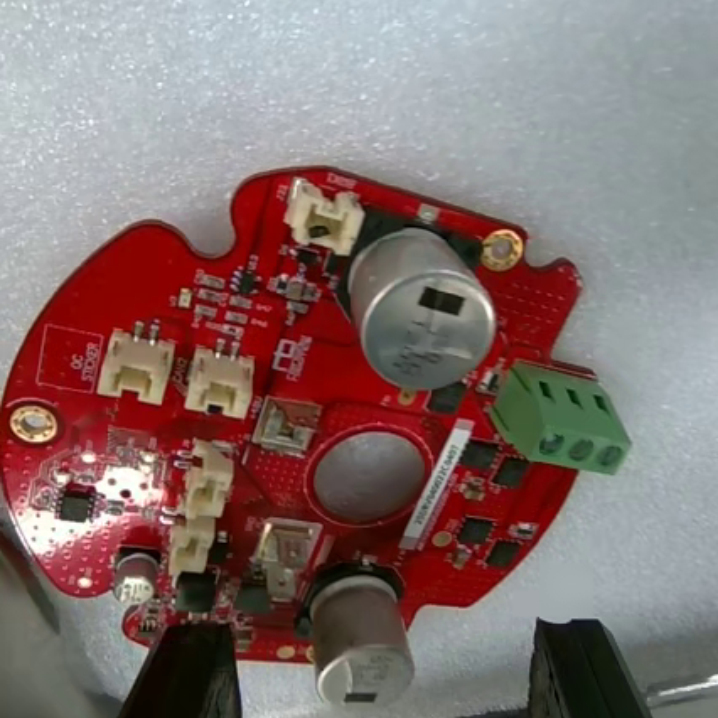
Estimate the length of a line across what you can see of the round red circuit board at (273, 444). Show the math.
Actual size ≈ 8.1 cm
Edge pixels: (120, 602), (494, 219)
Size in pixels = √((494 - 120)² + (602 - 219)²) = 535 px
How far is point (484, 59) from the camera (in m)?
0.089
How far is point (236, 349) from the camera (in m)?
0.091
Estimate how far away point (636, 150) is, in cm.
9.5
